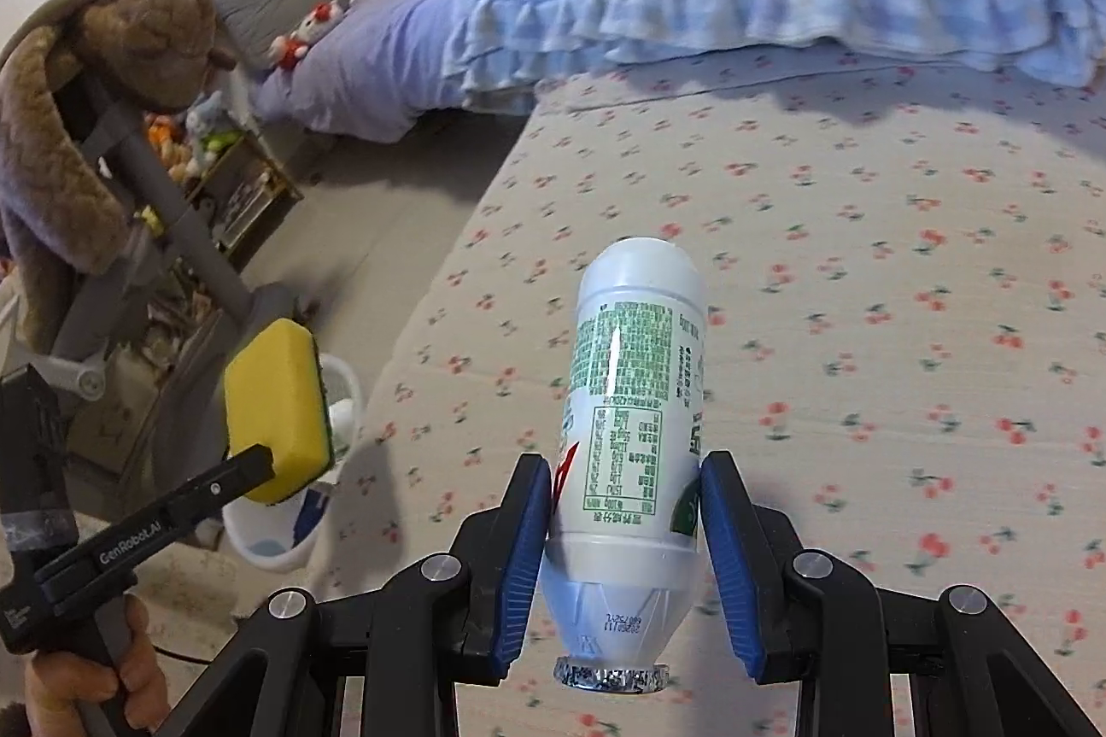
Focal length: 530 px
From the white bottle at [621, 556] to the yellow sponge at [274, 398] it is 9 inches.
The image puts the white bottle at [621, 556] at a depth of 4 inches.
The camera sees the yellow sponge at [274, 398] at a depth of 9 inches.
